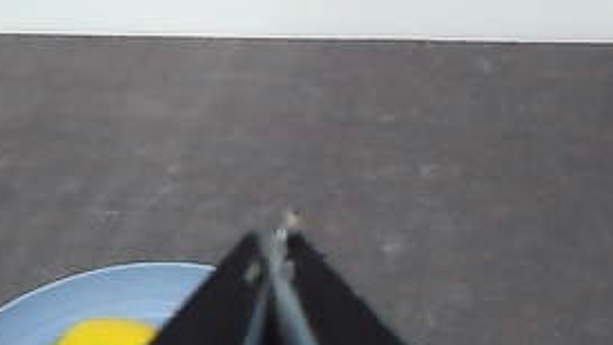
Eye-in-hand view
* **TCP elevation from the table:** 0.276 metres.
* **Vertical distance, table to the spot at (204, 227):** 0.000 metres.
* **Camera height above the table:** 0.359 metres.
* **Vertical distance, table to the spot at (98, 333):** 0.064 metres.
